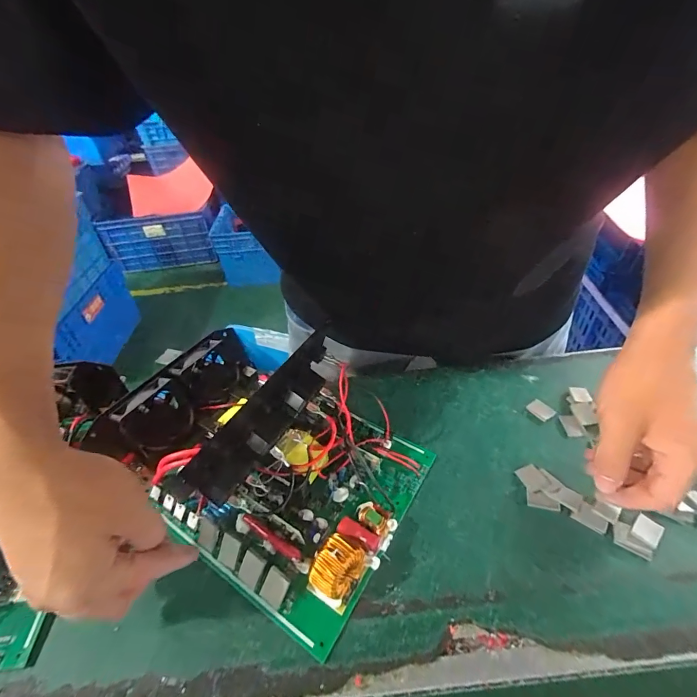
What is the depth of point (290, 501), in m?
0.304
